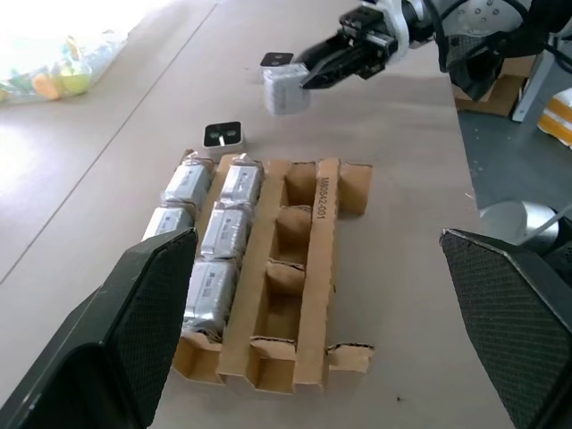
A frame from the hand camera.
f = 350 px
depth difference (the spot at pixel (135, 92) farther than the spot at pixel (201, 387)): 22.8 cm
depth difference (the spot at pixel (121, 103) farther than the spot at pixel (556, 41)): 11.6 cm
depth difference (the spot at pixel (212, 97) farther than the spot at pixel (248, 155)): 7.3 cm
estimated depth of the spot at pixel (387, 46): 31.5 cm
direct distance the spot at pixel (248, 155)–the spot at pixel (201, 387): 21.8 cm
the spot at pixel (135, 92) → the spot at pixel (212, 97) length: 10.2 cm
